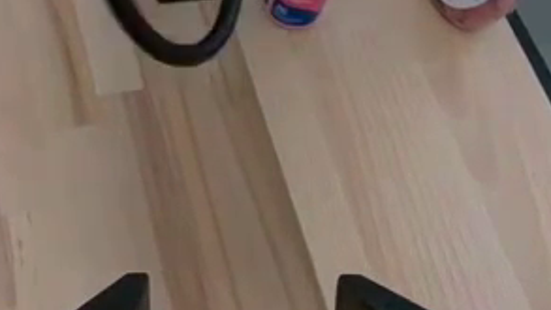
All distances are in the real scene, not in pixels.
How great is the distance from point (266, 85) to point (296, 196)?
74mm

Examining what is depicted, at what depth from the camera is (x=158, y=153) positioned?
0.498 metres

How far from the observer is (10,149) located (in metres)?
0.464

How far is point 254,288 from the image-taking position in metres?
0.470

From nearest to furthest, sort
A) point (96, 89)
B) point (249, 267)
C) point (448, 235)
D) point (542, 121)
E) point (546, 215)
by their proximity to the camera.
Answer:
point (448, 235), point (546, 215), point (542, 121), point (249, 267), point (96, 89)

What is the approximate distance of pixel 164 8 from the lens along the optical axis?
1.852ft

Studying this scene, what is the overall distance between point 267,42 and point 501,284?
0.650 feet

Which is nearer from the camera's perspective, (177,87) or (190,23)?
(177,87)

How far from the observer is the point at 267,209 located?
503mm

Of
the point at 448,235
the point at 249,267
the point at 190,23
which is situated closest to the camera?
the point at 448,235

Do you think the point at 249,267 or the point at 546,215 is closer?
the point at 546,215

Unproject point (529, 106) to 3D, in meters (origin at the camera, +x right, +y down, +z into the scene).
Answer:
(0.162, -0.031, 0.424)

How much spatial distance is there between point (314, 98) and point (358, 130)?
32mm

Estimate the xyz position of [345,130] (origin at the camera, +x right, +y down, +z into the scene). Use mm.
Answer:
(40, -14, 378)

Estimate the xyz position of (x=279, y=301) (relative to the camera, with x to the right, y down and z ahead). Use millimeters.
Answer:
(2, 114, 471)

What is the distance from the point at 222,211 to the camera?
1.611 ft

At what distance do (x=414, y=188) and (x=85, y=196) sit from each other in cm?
24.7

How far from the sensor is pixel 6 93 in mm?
484

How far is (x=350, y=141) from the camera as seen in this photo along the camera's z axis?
0.375m

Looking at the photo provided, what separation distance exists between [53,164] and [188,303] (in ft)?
0.504

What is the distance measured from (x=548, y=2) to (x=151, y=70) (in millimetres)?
1690

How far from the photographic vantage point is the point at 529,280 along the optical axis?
0.365m

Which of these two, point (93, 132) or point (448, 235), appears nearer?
point (448, 235)
